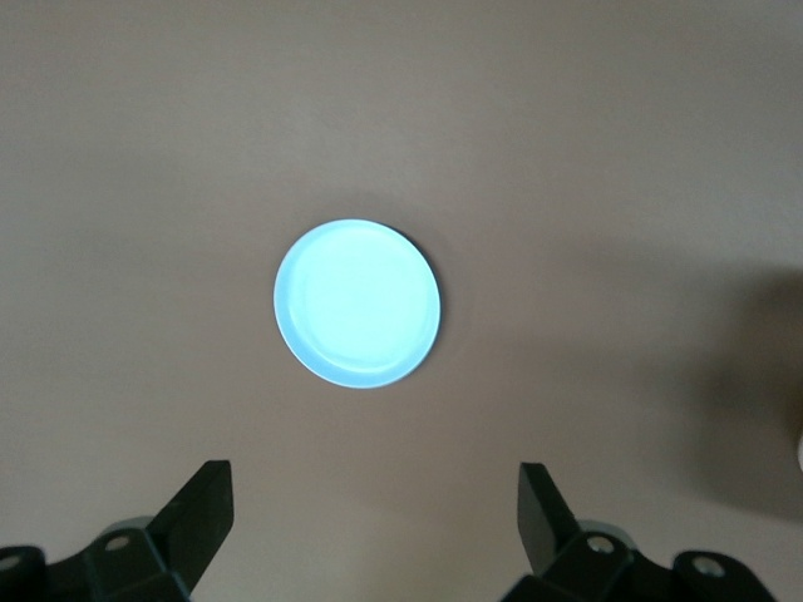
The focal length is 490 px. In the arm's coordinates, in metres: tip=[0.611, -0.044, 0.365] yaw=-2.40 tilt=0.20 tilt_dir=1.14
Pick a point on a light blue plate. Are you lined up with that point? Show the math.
Light blue plate: pixel (355, 294)
Going straight down, the gripper lands at: (460, 306)
Gap right in the picture ≈ -0.115 m
Gap up in the picture ≈ 0.014 m
Picture right, in the arm's axes = (cos(yaw), sin(yaw)) = (cos(-2.40), sin(-2.40)) = (-0.737, -0.675)
Picture up, in the arm's axes = (-sin(yaw), cos(yaw)) = (0.675, -0.737)
Move = gap right × picture right + gap up × picture up = -0.115 × (-0.737, -0.675) + 0.014 × (0.675, -0.737) = (0.094, 0.067) m
New position = tip + move = (0.611, -0.044) + (0.094, 0.067) = (0.705, 0.023) m
Length of the move = √(0.094² + 0.067²) = 0.115 m
Lined up (within 0.02 m)? 0.115 ≥ 0.02, so no
